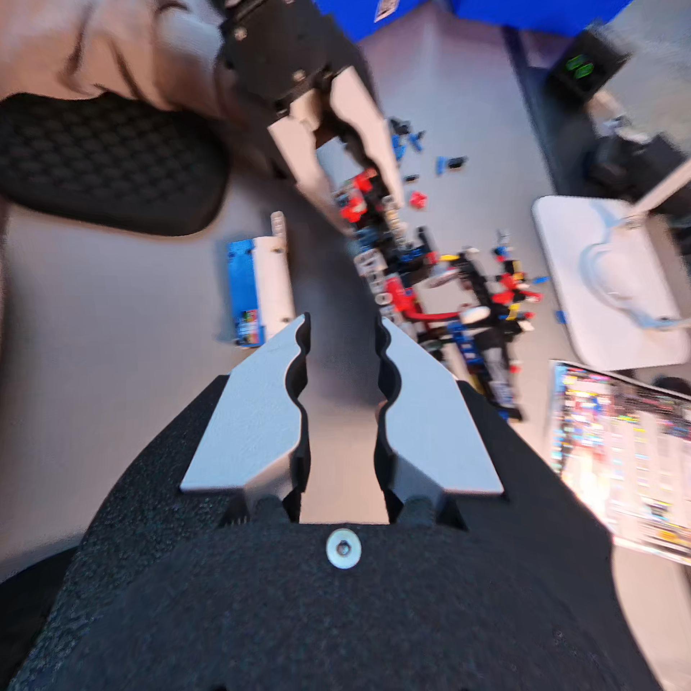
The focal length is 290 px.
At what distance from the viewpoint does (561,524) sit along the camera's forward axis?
2.24 inches

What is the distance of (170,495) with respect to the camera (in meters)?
0.061

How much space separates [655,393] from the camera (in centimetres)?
30.8

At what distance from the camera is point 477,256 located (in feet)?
1.085

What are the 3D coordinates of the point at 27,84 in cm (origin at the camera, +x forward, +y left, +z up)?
(23.9, 26.2, 21.5)

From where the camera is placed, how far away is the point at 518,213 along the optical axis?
14.16 inches

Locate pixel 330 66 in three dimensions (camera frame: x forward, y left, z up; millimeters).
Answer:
(210, 11, 202)

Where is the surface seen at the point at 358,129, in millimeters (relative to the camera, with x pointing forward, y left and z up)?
(223, -10, 166)

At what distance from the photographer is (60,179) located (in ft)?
0.780

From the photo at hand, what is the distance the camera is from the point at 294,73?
0.671 ft

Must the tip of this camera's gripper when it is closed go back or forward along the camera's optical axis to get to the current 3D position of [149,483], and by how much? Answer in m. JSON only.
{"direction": "back", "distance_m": 0.089}

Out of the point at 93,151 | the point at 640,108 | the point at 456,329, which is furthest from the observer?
the point at 640,108

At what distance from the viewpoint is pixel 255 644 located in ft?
0.130

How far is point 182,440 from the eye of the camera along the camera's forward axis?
2.85 inches

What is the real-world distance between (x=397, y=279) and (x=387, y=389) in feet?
0.359

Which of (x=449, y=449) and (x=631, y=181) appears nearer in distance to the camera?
(x=449, y=449)

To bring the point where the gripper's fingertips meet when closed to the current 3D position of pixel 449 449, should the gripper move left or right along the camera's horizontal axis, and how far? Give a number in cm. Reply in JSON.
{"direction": "right", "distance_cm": 2.5}

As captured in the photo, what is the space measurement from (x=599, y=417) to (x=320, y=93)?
39.0 cm

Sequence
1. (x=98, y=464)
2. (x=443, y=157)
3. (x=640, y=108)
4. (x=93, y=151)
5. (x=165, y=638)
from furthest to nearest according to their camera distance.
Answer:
1. (x=640, y=108)
2. (x=443, y=157)
3. (x=93, y=151)
4. (x=98, y=464)
5. (x=165, y=638)

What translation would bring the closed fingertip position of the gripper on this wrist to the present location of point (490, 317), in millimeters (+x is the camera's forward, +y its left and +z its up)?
(24, -88, 2)

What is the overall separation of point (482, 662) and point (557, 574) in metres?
0.022

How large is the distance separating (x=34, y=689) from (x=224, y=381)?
6.3cm

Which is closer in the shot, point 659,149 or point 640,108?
point 659,149

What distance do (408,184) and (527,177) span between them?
17.2 centimetres

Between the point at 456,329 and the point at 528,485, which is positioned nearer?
the point at 528,485

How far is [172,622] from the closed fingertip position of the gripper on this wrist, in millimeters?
126

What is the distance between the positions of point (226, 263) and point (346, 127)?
153 millimetres
